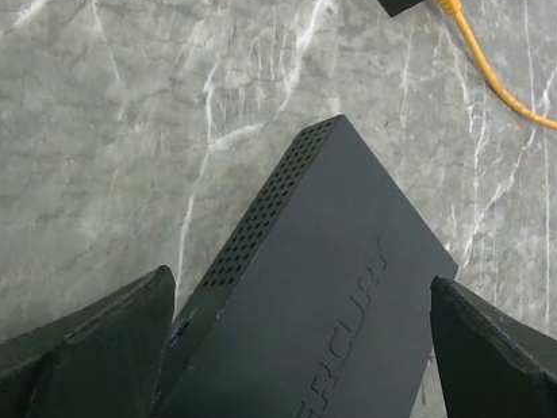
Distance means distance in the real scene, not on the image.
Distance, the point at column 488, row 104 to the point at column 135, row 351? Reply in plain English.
Straight line: 31.4 cm.

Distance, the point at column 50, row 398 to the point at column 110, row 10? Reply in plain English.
Straight line: 14.0 cm.

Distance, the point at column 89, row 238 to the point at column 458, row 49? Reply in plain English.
Straight line: 27.6 cm.

